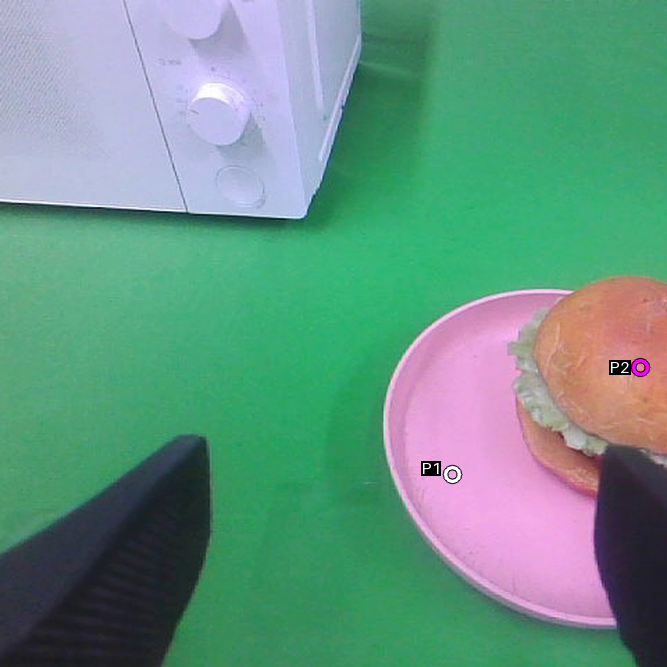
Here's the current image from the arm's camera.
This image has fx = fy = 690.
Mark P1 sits 39 cm from the camera.
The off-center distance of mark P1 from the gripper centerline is 3 cm right.
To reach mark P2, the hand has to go right.
